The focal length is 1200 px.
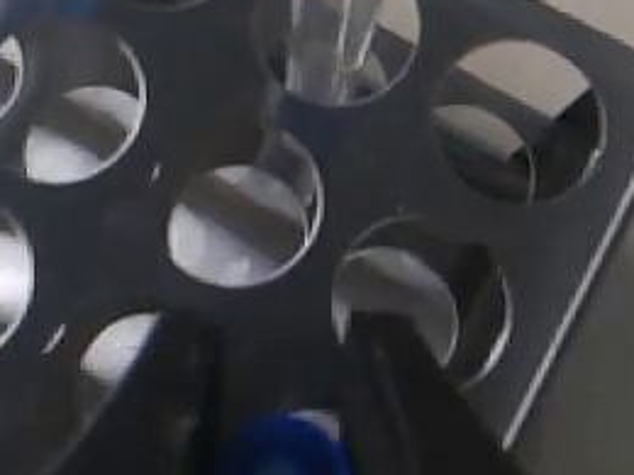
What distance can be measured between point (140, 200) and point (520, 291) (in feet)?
0.155

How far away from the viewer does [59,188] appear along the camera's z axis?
0.148m

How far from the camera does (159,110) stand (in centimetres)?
14.9

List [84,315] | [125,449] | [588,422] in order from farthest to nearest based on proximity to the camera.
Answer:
[588,422]
[84,315]
[125,449]

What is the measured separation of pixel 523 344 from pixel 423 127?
2.8cm

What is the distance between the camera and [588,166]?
0.149m

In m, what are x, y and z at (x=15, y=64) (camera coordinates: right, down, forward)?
(-0.038, -0.022, 0.151)

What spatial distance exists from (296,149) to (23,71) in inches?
1.43

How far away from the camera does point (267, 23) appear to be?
150 mm

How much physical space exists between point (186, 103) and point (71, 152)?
0.016 m

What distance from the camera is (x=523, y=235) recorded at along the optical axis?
0.147m

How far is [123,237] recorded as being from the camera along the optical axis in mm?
147

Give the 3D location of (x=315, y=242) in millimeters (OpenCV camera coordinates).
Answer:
(0, 1, 147)

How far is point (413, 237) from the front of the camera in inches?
5.91

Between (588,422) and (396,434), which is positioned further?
(588,422)

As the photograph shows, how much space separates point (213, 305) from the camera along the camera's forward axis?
146 millimetres

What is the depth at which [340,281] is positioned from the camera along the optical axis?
5.88 inches

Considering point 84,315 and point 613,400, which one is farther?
point 613,400

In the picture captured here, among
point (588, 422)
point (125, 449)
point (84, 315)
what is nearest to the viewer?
point (125, 449)

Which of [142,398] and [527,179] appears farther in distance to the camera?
[527,179]

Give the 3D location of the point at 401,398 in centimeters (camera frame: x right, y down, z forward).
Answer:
(0.7, 1.3, 10.0)
